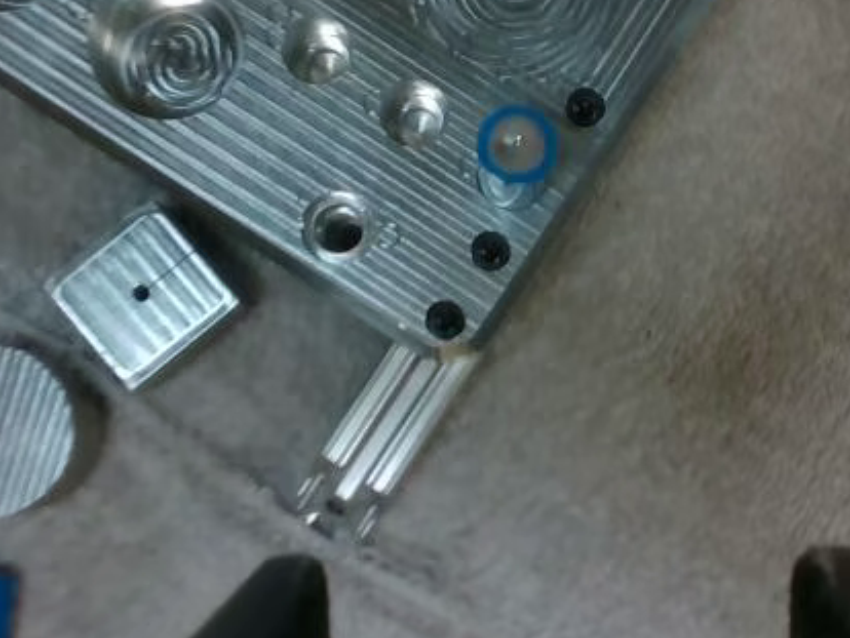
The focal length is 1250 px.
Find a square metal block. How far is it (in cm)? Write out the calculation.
Location: (142, 296)
Opposite edges: (88, 342), (197, 252)
Size in pixels = sqrt((197 - 88)^2 + (342 - 252)^2) = 141 px
Actual size: about 3.9 cm
Depth = focal length * actual size / size in pixels = 1250 * 3.9 / 141 = 34.6 cm
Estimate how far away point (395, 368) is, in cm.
35.6
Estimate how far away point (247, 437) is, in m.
0.38
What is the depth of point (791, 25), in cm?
38.5
